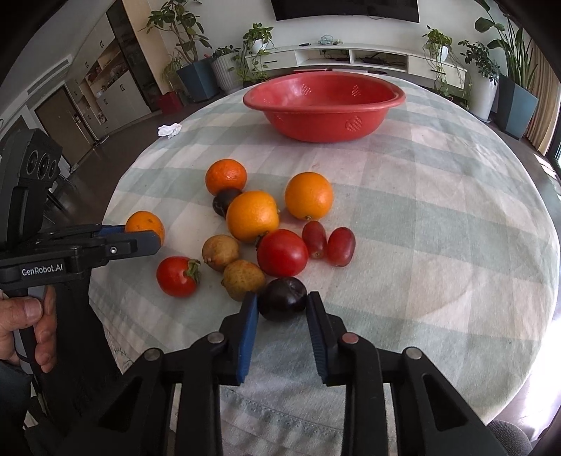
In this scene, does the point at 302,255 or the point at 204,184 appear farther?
the point at 204,184

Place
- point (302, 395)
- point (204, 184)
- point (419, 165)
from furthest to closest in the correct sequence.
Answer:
point (204, 184) → point (419, 165) → point (302, 395)

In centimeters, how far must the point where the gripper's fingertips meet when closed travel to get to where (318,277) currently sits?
3.0

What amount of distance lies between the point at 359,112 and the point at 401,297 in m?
0.15

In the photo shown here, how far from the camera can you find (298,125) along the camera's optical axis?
0.625 ft

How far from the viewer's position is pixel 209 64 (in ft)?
5.56

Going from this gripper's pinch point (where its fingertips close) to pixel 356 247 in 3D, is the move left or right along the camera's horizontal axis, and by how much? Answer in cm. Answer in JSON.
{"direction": "right", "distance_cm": 5.2}

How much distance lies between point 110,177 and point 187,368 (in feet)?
8.07

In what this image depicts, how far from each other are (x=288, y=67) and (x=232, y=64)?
0.59 metres

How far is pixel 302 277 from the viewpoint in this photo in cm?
14.3

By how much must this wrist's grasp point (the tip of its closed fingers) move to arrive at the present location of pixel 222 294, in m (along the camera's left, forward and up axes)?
(0.044, 0.018, 0.000)

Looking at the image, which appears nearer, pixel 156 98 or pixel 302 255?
pixel 302 255

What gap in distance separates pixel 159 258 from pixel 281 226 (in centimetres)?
11.7

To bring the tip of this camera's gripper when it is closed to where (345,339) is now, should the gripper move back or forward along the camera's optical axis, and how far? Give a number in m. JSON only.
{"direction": "back", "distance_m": 0.051}

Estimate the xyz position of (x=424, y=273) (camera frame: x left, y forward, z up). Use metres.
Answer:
(-0.098, 0.124, -0.021)

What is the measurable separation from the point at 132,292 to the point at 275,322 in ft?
0.44

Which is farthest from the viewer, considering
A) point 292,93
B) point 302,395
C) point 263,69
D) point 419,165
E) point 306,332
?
point 263,69

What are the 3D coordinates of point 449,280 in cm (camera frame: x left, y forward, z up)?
(-11.8, 11.5, -2.6)

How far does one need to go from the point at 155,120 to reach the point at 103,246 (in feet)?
10.72

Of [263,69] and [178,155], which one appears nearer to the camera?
[178,155]

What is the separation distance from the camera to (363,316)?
0.12 metres

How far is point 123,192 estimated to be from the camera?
10.72 inches

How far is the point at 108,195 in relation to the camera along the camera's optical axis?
4.661 ft

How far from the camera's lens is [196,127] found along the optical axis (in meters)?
0.33

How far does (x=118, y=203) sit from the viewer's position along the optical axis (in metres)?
0.26

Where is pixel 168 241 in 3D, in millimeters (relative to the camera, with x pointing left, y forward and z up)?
(109, 188, 2)

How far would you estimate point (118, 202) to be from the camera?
0.856 ft
